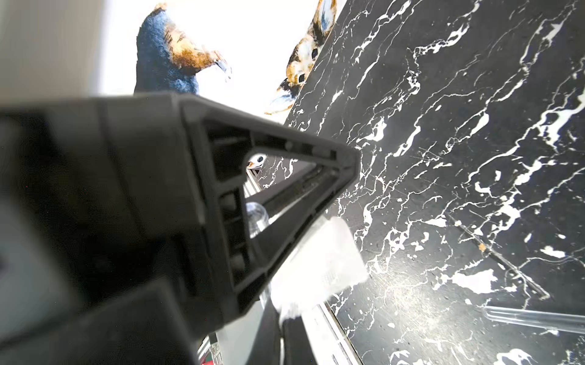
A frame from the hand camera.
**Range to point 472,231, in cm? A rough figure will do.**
Approximately 26 cm.

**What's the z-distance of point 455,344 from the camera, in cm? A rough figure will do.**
Approximately 26 cm.

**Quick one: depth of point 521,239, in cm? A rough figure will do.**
23 cm or so.

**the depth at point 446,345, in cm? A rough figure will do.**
About 26 cm.

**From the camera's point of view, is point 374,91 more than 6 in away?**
Yes

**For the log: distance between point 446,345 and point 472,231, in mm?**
roughly 144 mm

